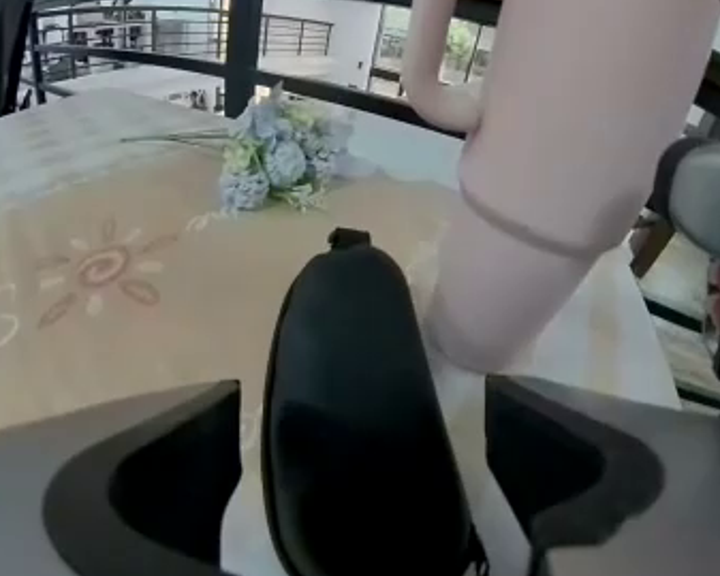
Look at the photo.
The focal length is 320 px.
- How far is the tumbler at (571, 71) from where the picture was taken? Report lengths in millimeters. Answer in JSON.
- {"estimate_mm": 87}
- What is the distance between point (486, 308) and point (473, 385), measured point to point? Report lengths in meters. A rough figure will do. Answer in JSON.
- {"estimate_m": 0.06}
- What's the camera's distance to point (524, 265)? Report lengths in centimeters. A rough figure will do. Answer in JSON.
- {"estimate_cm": 14}
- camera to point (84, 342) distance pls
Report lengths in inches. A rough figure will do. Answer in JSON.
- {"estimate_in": 7}
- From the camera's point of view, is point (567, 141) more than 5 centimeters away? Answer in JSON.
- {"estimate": true}
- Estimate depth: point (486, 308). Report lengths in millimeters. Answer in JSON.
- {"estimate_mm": 169}
